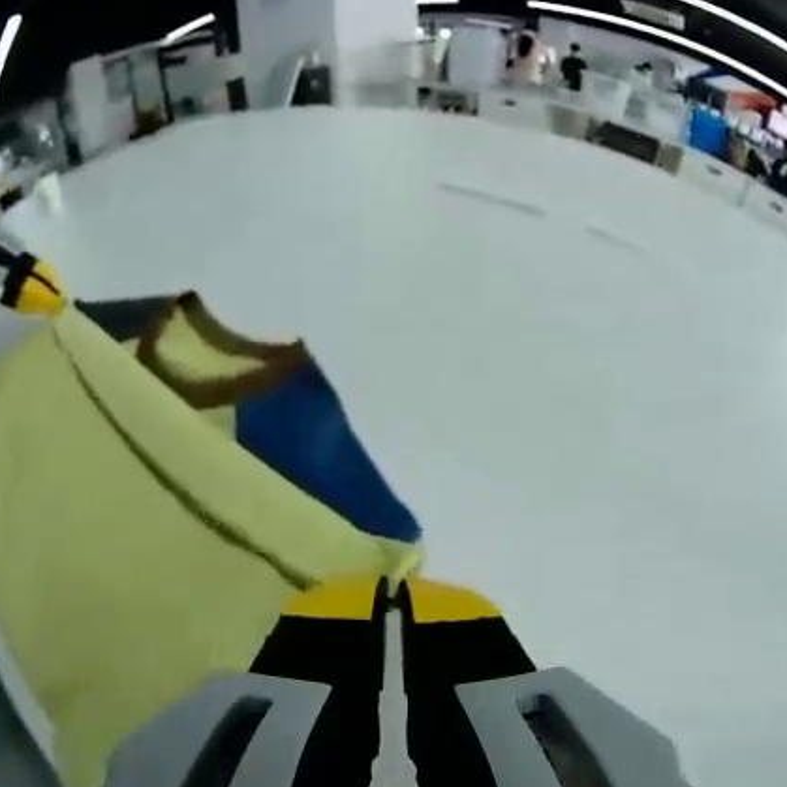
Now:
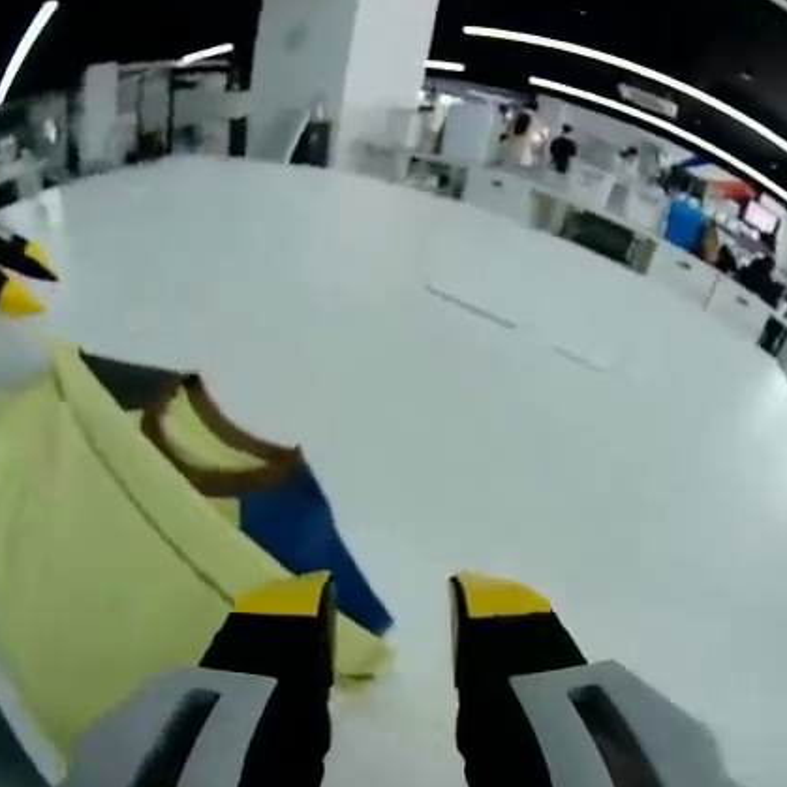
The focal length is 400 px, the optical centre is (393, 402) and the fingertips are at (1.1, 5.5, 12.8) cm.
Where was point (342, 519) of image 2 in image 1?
[352, 411]
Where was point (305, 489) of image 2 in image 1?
[309, 381]
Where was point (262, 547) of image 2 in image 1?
[264, 462]
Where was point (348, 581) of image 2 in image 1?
[365, 485]
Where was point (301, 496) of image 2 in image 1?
[304, 389]
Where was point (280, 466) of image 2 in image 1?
[281, 363]
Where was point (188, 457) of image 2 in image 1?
[183, 373]
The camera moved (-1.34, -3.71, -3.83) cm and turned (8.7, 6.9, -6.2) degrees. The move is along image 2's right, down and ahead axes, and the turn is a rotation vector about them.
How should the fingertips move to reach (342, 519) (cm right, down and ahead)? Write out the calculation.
Match in image 1: (352, 411)
Lens distortion: small
Corrected for the turn = (352, 411) rotated by (-8.7, -6.9, 6.2) degrees = (297, 466)
Parallax in y = 466 - 519 = -53 px
Pixels from centre = 466 - 402 = 64 px
Depth = (focal length * move down - pixels from centre * move ahead) / parallax = (400 * (-3.71) - 64 * (-3.83)) / (-53) = (-1484 - (-245.12)) / (-53) = -1238.88 / (-53) = 23.4 cm
Right of the camera: about -3.1 cm
Down from the camera: about 7.1 cm
Offset = (right, down, depth) - fingertips = (-3.1, 7.1, 23.4) - (1.1, 5.5, 12.8) = (-4.2, 1.6, 10.6) cm
Between the fingers? no
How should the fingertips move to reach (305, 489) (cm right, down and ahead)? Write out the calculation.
Match in image 1: (309, 381)
Lens distortion: small
Corrected for the turn = (309, 381) rotated by (-8.7, -6.9, 6.2) degrees = (256, 430)
Parallax in y = 430 - 489 = -59 px
Pixels from centre = 430 - 402 = 28 px
Depth = (focal length * move down - pixels from centre * move ahead) / parallax = (400 * (-3.71) - 28 * (-3.83)) / (-59) = (-1484 - (-107.24)) / (-59) = -1376.76 / (-59) = 23.3 cm
Right of the camera: about -5.3 cm
Down from the camera: about 5.2 cm
Offset = (right, down, depth) - fingertips = (-5.3, 5.2, 23.3) - (1.1, 5.5, 12.8) = (-6.4, -0.3, 10.5) cm
Between the fingers? no
